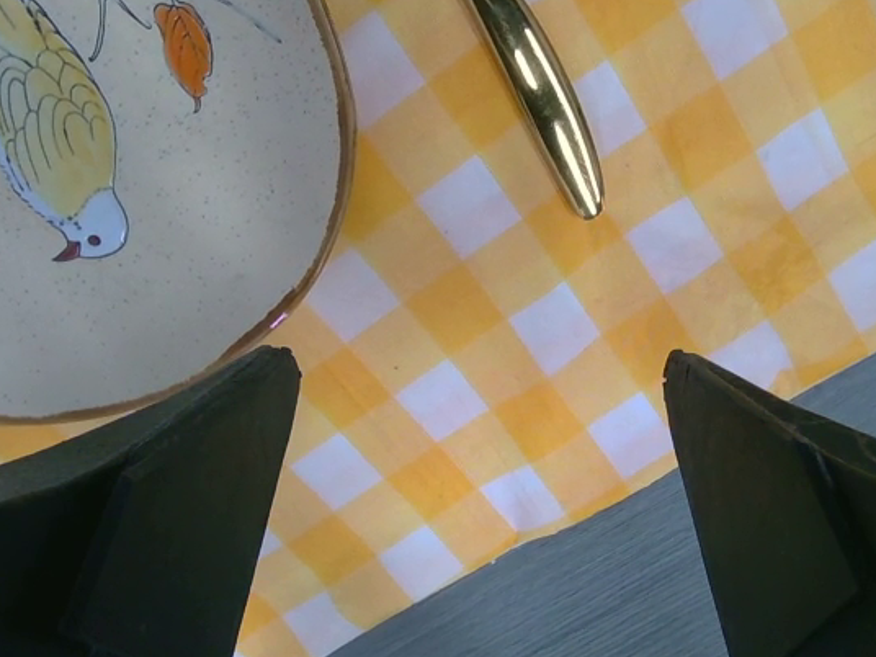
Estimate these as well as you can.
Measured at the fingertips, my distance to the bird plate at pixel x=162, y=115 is 12.1 cm.
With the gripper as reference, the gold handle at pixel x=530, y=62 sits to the right.
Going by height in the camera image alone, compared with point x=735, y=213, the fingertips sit lower.
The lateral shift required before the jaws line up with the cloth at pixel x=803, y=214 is 10.9 cm right.
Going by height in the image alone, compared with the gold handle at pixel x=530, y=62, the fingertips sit lower.
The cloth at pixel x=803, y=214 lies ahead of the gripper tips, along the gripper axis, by 7.4 cm.
